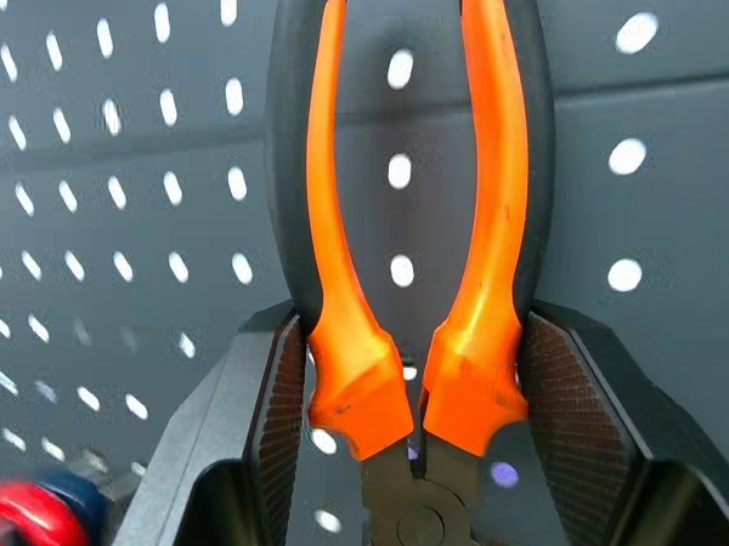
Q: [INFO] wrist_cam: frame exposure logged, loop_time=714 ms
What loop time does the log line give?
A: The log line gives a loop time of 714 ms.
Q: At what distance from the camera does the spot at (x=177, y=428) appear? Answer in a sentence.
A: The spot at (x=177, y=428) sits 6.4 cm from the camera.
Q: Compute the depth of the spot at (x=405, y=411) in camera coordinates. Answer in a sentence.
A: The distance from the camera to the spot at (x=405, y=411) is 8.5 cm.
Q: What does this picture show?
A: It shows orange and black pliers between a gripper's two fingers in front of a dark grey pegboard.
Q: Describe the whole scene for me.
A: A pair of pliers with orange and black handles is between two dark gripper fingers with ridged pads, its metal head pointing down. Behind it is a dark grey pegboard with rows of light holes. Something red and dark blue is blurred in the bottom left corner.
Q: how far away is the spot at (x=678, y=159) from the camera in this shot
Answer in a sentence.
A: The distance between the lens and the spot at (x=678, y=159) is 9.5 cm.
Q: Which of the spot at (x=593, y=225) and the orange-and-black handles at pixel (x=339, y=221) is at the front, depth-wise? Answer in a sentence.
A: Between the spot at (x=593, y=225) and the orange-and-black handles at pixel (x=339, y=221), the one that comes first in depth is the orange-and-black handles at pixel (x=339, y=221).
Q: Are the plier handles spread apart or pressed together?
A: Spread apart
